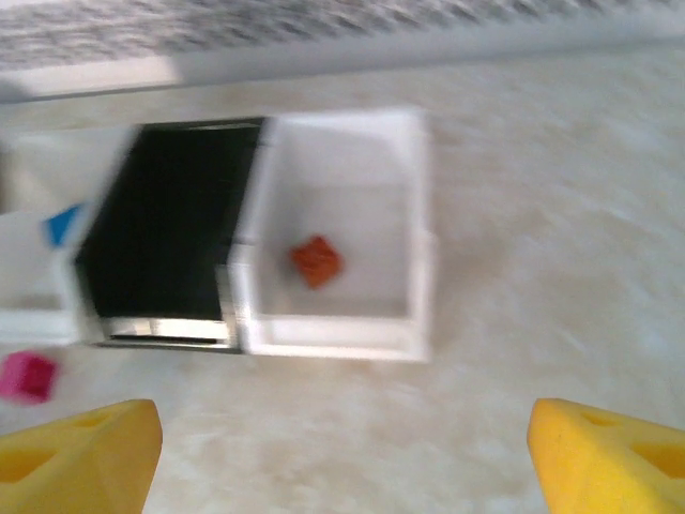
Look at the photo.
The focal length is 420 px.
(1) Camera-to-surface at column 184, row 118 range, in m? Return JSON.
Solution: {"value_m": 0.481}
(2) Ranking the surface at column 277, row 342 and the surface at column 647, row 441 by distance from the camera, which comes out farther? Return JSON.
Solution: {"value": "surface at column 277, row 342"}
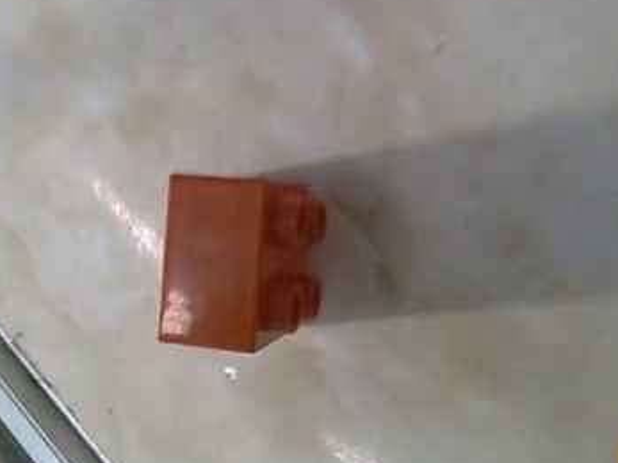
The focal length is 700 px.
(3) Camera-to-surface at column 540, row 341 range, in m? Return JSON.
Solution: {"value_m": 0.144}
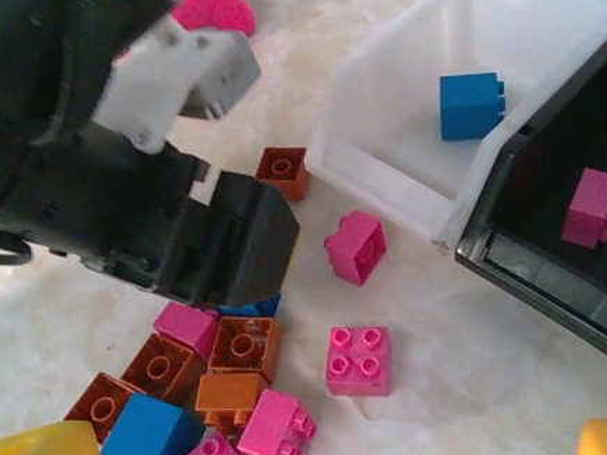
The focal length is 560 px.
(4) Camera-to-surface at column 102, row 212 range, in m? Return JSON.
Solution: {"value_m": 0.220}
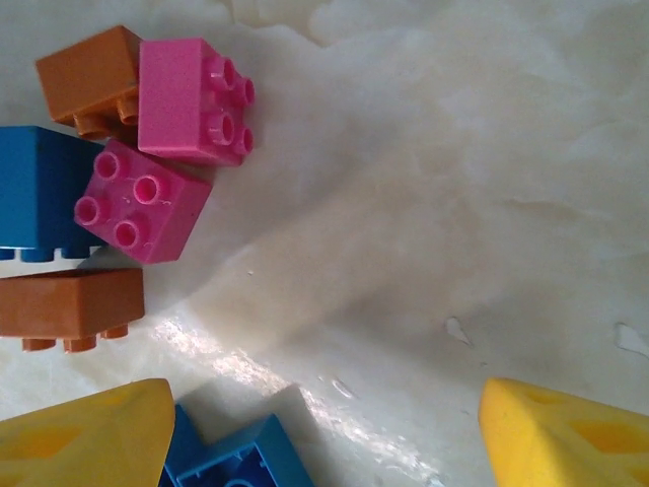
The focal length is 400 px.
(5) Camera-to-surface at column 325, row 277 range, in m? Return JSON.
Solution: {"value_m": 0.139}
